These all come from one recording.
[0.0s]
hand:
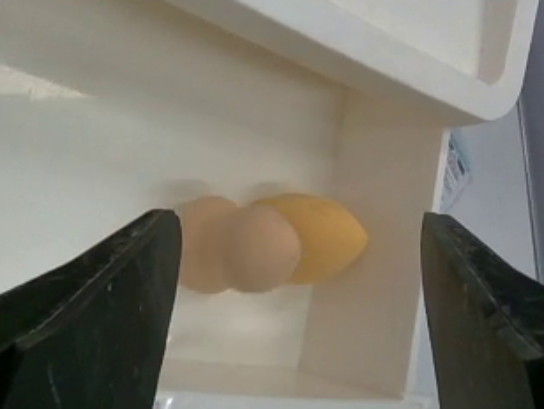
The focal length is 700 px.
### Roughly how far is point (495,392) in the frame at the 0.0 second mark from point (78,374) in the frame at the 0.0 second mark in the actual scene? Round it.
5 centimetres

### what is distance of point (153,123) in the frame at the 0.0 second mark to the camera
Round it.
28 centimetres

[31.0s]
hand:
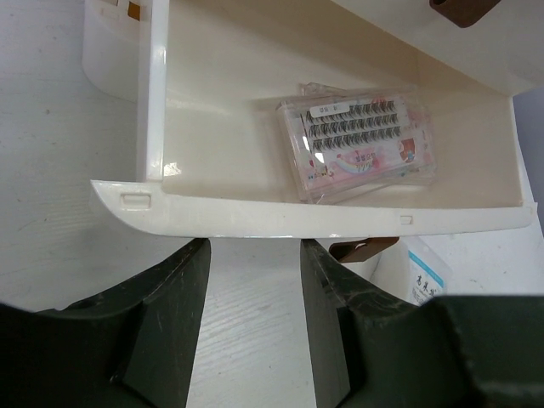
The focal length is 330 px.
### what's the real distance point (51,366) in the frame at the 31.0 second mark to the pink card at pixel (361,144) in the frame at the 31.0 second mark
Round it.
21 centimetres

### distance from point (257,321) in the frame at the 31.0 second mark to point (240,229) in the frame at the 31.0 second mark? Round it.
17 centimetres

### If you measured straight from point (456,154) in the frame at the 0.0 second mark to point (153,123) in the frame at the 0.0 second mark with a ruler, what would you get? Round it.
41 centimetres

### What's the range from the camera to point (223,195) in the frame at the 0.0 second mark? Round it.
31 centimetres

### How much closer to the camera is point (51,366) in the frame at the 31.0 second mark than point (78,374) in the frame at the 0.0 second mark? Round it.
5 centimetres

